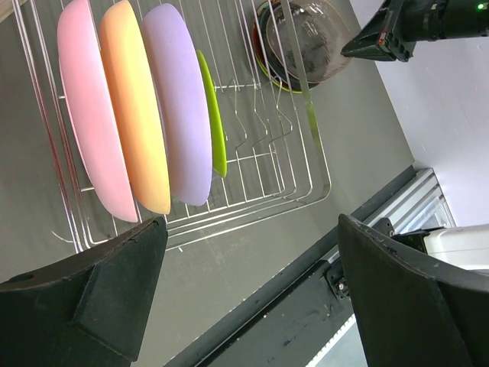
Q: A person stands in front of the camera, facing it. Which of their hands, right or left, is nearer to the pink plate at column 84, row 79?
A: Right
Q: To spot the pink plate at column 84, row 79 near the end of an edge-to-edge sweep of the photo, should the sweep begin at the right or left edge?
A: Right
